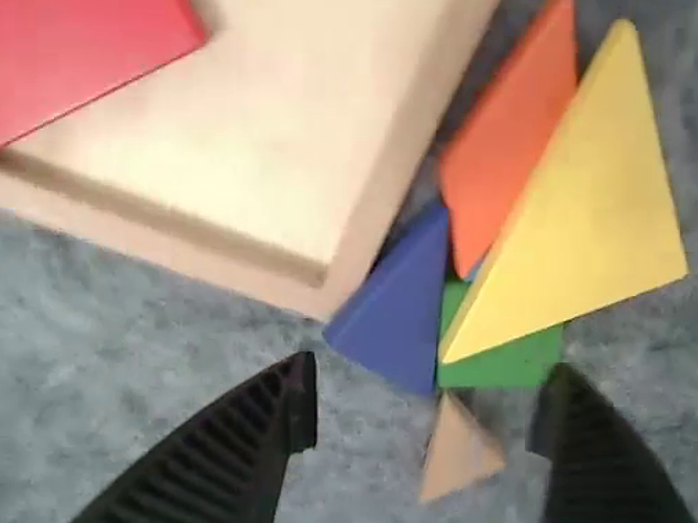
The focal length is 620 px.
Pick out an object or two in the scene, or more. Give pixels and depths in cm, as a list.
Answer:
- red triangle (72, 25): 14.7 cm
- blue triangle (396, 307): 16.8 cm
- small tan triangle (459, 447): 19.7 cm
- square wooden tray (252, 136): 16.4 cm
- yellow triangle (583, 219): 15.5 cm

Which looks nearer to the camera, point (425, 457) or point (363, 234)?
point (363, 234)

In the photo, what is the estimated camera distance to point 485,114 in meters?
0.15

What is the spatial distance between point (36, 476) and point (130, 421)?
4.5cm

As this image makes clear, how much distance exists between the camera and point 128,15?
0.14 meters

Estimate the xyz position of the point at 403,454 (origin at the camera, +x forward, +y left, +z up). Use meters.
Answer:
(0.210, -0.019, -0.066)

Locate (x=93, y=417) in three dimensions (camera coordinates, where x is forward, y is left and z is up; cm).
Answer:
(20.8, 8.4, -5.1)

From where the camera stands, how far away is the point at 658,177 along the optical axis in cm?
15.0

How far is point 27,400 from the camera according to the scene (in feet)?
0.67

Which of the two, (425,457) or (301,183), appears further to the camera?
(425,457)

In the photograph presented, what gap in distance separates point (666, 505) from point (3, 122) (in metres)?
0.16

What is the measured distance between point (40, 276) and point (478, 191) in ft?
0.42

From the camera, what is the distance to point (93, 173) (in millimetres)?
170

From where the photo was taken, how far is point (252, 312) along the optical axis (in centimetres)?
18.8

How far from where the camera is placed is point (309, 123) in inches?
6.39

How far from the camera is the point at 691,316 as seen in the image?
18.4cm

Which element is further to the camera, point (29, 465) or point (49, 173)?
point (29, 465)

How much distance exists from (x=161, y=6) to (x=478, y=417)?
15.0 cm
